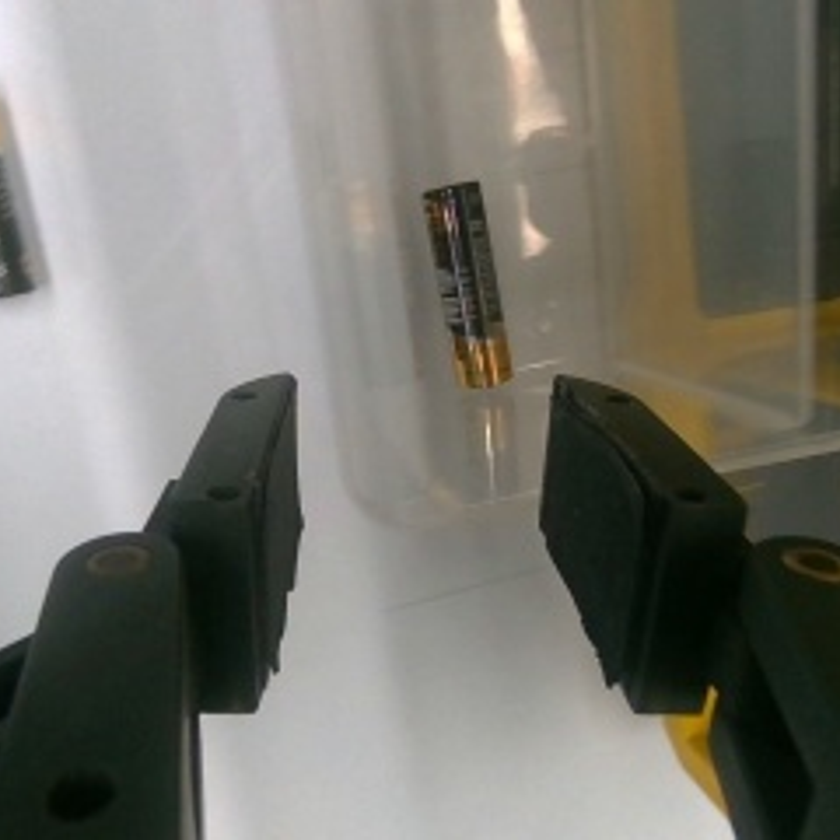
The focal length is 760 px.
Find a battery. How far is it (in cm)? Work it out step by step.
Pixel: (467, 278)
Edge pixels: (450, 188), (486, 388)
Apparent span = sqrt((486 - 450)^2 + (388 - 188)^2) = 203 px
Real span ≈ 5.2 cm
Distance from the camera = focal length * real span / apparent span = 760 * 5.2 / 203 = 19.5 cm
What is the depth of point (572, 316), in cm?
22.6
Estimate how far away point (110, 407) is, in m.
0.209
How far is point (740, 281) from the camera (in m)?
0.182
